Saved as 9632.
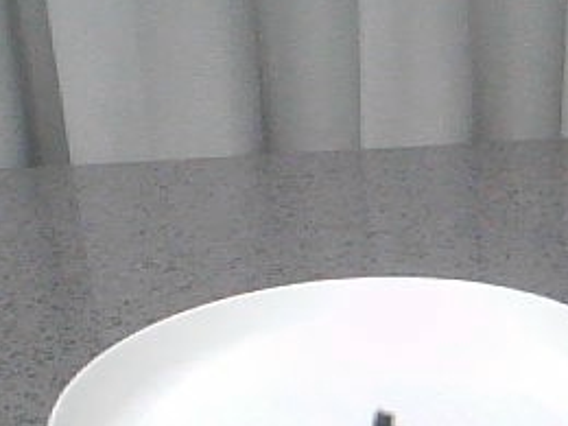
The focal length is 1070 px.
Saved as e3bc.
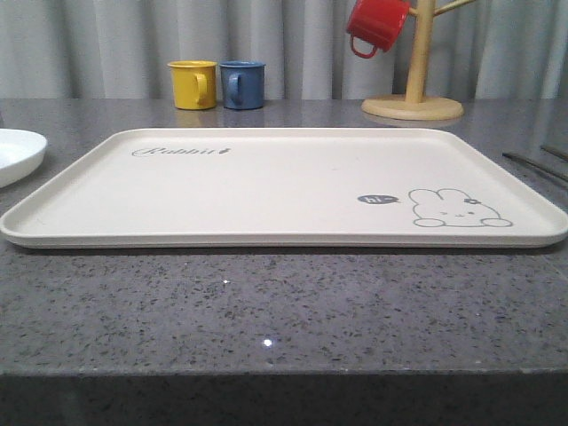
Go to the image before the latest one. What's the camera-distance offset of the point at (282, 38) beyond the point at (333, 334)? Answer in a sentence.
From the viewpoint, the point at (282, 38) is farther than the point at (333, 334) by approximately 0.310 m.
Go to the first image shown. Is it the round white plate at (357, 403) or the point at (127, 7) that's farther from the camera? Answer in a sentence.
Of the two, the round white plate at (357, 403) and the point at (127, 7), the farther is the point at (127, 7).
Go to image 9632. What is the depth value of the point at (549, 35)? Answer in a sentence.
The point at (549, 35) appears at a camera distance of 0.699 m.
